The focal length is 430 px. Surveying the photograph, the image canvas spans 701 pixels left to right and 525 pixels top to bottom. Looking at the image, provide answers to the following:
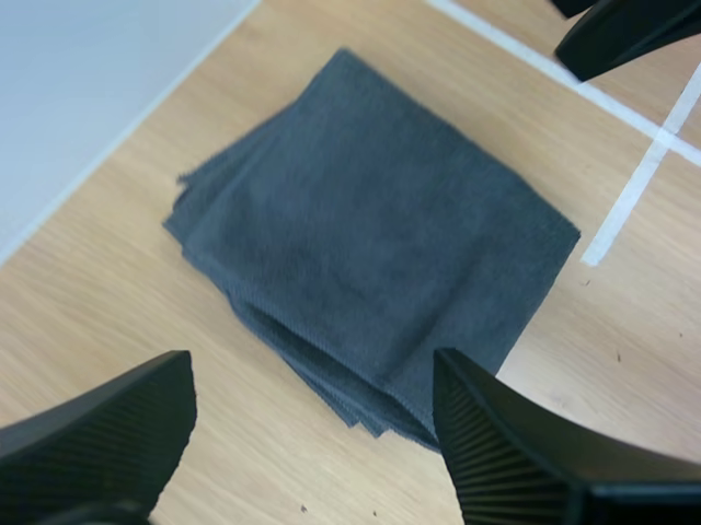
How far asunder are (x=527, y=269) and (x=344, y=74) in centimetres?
16.6

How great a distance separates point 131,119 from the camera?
0.286m

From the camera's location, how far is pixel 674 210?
0.956 ft

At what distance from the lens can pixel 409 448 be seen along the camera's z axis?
24.6 cm

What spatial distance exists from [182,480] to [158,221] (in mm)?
156

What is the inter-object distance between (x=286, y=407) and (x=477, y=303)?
12.7 cm

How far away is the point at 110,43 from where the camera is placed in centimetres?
29.2

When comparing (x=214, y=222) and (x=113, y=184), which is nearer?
(x=214, y=222)

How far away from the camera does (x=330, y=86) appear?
26.5cm

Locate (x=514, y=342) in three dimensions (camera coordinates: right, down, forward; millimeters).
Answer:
(91, 50, 247)

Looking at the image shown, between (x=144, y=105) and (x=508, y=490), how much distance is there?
0.311 meters

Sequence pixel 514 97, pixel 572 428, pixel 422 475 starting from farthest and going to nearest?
pixel 514 97
pixel 422 475
pixel 572 428

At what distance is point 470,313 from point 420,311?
0.096 feet

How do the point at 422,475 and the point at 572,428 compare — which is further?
the point at 422,475

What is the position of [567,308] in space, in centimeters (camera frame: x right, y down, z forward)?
(13.5, 3.3, 27.1)

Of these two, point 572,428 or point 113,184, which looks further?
point 113,184

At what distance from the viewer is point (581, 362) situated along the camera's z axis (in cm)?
26.3

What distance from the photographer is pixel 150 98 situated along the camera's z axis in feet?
0.951

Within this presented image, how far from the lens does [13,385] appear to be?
0.246 m

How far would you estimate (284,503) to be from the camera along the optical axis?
0.775ft

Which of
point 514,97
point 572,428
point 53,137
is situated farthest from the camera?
point 514,97

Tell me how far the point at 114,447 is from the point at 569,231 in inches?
10.36

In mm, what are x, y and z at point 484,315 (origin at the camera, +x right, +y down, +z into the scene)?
(75, 34, 250)
